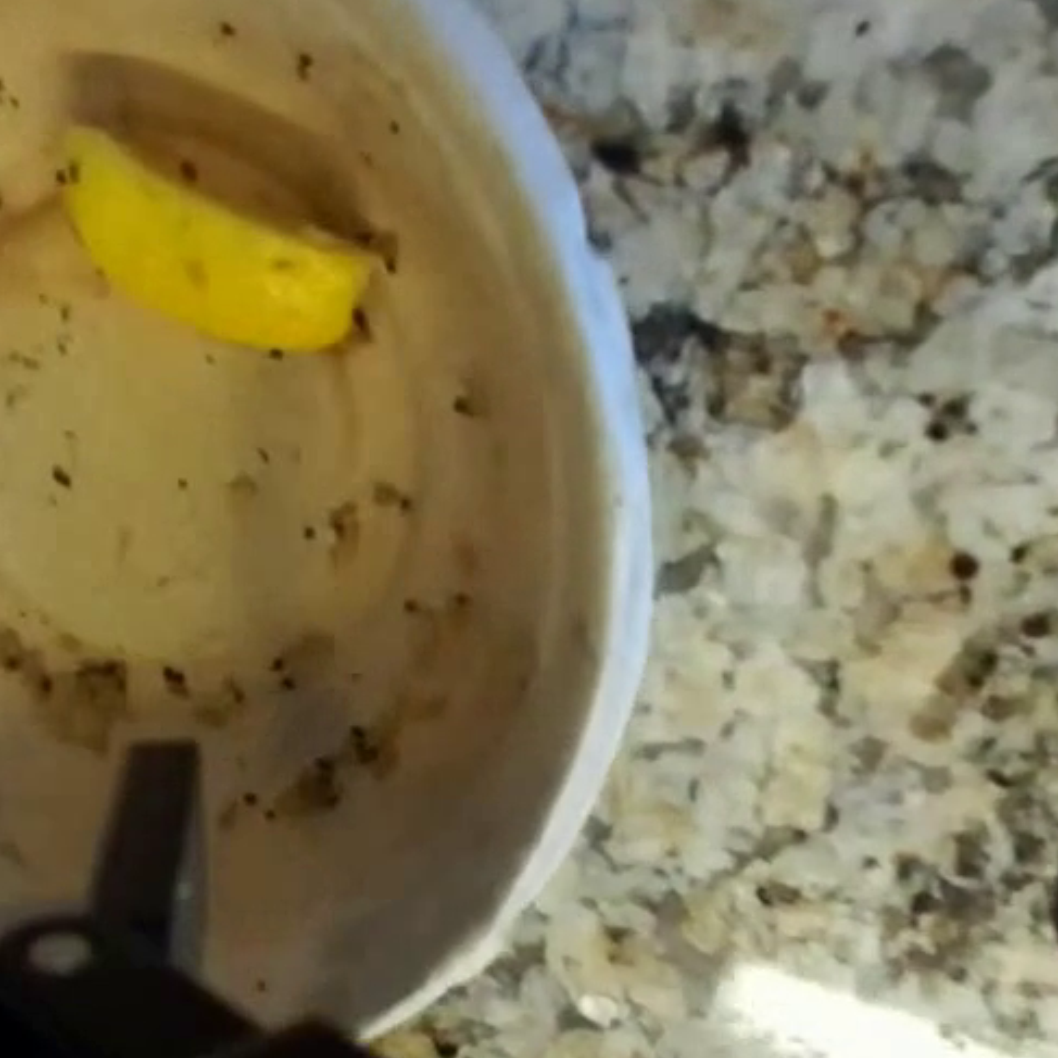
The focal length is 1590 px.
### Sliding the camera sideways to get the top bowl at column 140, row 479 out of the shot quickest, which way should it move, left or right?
right

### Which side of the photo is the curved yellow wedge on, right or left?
left

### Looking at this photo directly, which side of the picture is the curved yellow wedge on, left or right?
left

